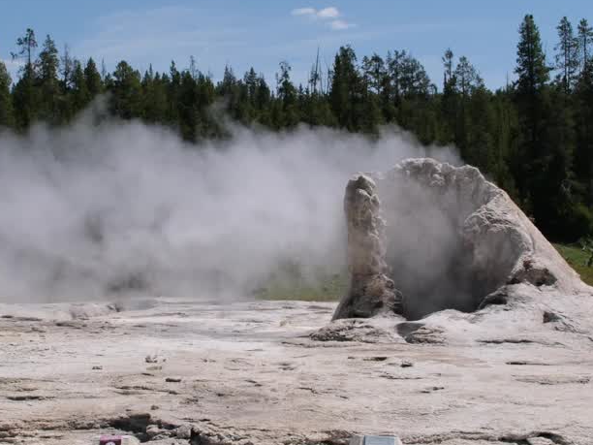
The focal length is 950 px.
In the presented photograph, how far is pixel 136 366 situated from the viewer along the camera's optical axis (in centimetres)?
1281

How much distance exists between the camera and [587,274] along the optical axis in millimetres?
36362

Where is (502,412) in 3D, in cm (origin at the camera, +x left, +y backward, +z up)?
(-219, -1013, -202)

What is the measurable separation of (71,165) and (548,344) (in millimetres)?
32425

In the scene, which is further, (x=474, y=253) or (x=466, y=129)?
(x=466, y=129)

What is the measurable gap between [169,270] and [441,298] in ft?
67.7

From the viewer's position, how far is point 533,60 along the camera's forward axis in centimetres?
5355

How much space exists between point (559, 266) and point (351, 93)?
4716cm

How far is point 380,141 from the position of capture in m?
49.7

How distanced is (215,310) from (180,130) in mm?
28990

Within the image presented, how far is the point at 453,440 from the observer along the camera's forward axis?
9256 mm

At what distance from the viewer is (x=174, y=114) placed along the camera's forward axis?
52.9 meters

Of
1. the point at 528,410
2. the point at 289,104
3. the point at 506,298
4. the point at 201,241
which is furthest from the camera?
the point at 289,104

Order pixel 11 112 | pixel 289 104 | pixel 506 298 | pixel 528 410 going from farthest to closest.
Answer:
pixel 289 104, pixel 11 112, pixel 506 298, pixel 528 410

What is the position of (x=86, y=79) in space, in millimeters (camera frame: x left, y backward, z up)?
(12688, -57678, 8601)

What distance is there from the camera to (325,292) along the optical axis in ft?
119

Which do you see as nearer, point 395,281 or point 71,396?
point 71,396

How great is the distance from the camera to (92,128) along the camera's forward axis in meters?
47.3

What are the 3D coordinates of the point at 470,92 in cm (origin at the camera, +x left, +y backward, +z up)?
(-1323, -7349, 987)

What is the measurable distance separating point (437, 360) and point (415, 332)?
6.83ft

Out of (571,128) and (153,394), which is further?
(571,128)

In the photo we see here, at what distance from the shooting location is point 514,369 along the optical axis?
12498mm

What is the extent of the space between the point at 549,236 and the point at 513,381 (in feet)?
123
